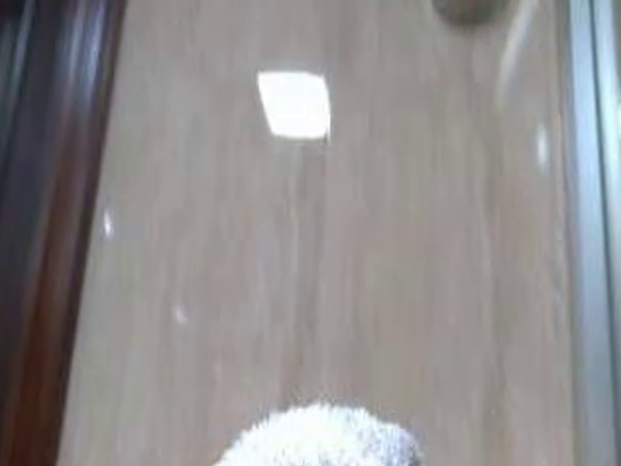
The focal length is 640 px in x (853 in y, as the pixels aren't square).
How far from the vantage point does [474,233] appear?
67.7 cm

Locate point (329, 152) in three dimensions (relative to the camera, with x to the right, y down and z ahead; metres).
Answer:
(0.021, -0.067, 0.720)

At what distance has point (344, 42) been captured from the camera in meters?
0.757

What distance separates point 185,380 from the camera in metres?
0.670

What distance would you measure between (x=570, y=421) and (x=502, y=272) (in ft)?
0.435

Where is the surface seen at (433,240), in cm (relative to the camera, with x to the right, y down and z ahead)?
(13.2, 0.7, 68.0)

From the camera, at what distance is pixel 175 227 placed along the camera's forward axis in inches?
27.91

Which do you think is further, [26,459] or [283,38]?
[283,38]

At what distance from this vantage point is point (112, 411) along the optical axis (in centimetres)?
66.8

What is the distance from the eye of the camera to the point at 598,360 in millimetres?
605

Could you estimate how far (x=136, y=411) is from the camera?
2.187 feet

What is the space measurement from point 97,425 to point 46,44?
0.447 m

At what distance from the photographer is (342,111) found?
0.733 metres

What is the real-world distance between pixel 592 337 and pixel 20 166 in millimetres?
722

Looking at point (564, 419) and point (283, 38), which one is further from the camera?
point (283, 38)

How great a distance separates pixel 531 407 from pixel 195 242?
37.6 cm

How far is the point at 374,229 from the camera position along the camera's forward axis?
0.691 meters

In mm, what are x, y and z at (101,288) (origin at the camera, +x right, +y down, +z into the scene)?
(-226, 45, 696)

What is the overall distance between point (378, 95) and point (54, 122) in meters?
0.368

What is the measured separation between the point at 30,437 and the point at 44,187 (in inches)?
8.09
